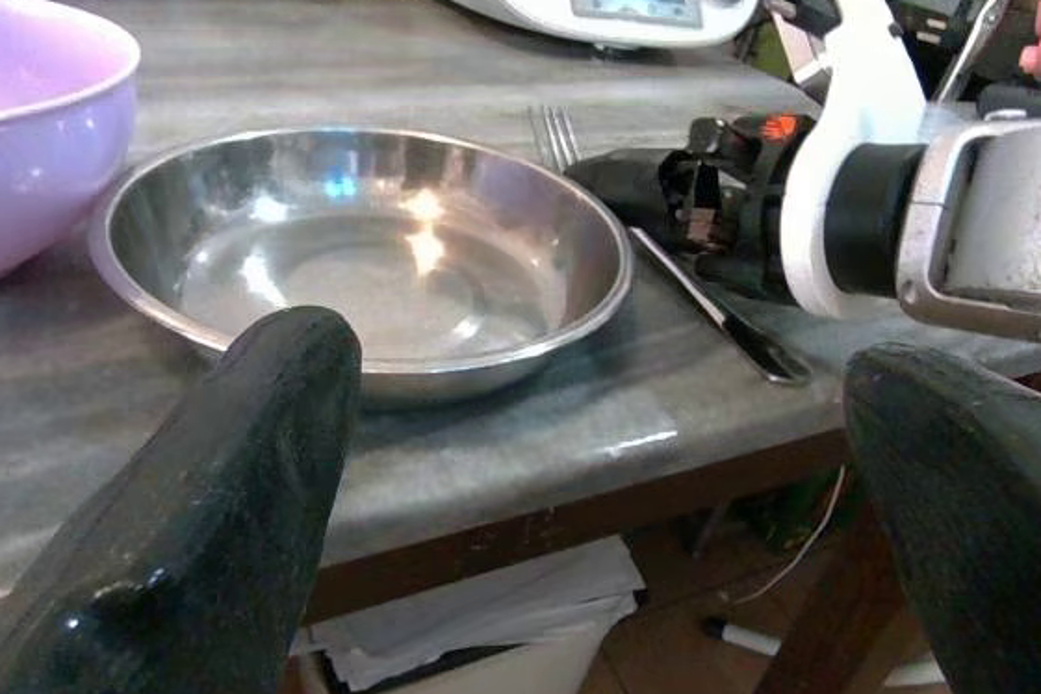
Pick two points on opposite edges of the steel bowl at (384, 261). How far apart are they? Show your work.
Physical size ≈ 14.5 cm
Edges: (123, 178), (595, 329)
Apparent size = √((595 − 123)² + (329 − 178)²) = 496 px
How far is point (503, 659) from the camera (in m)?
0.710
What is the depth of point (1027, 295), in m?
0.180
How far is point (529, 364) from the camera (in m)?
0.205
